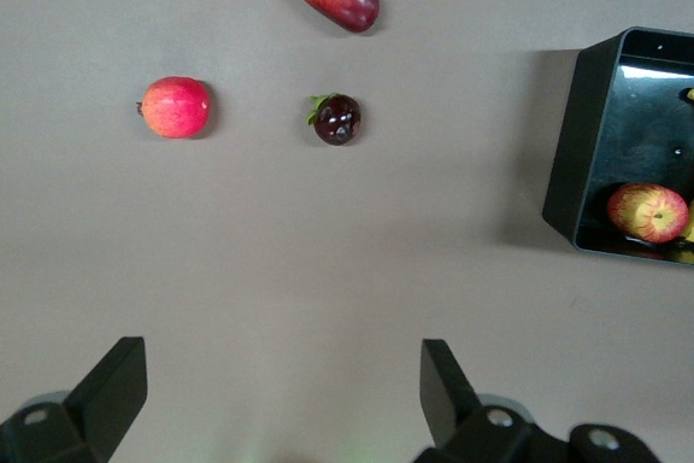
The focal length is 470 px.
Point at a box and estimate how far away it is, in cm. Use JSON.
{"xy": [597, 133], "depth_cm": 49.7}
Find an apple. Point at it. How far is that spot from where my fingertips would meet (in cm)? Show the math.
Where the fingertips would meet: at (282, 362), depth: about 16.4 cm
Apple: at (647, 212), depth: about 53.8 cm
Ahead = object depth - fingertip depth = 53.8 - 16.4 = 37.4 cm
Right of the fingertips: about 40.0 cm
Down from the fingertips: about -3.1 cm
Straight-line distance = sqrt(ahead^2 + right^2 + down^2) = sqrt(37.4^2 + 40.0^2 + (-3.1)^2) = 54.8 cm
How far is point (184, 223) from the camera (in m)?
0.635
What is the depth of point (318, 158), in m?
0.611
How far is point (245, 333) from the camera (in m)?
0.660
